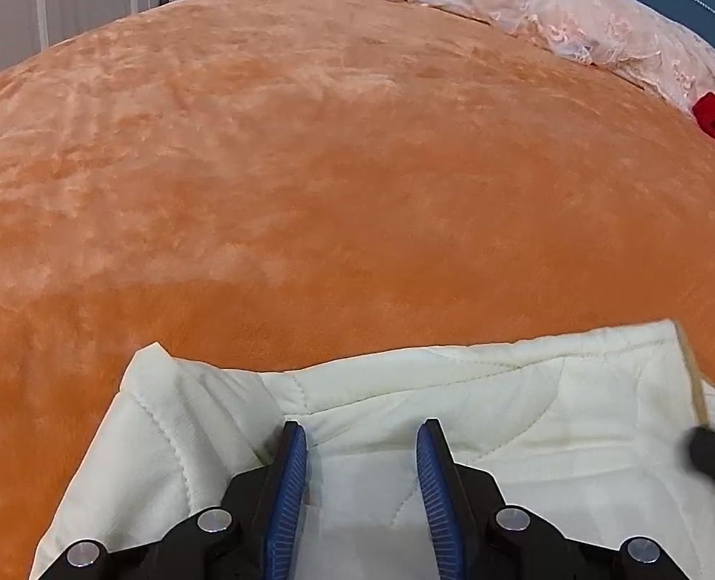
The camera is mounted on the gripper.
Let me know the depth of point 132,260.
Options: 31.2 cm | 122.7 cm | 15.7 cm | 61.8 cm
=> 15.7 cm
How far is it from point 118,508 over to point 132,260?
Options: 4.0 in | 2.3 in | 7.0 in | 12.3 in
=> 4.0 in
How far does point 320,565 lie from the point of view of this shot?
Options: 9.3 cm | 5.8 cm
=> 9.3 cm
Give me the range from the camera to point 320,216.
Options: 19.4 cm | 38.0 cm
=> 19.4 cm
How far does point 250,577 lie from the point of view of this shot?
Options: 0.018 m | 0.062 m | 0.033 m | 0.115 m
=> 0.062 m
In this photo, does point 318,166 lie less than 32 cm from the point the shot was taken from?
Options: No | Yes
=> Yes
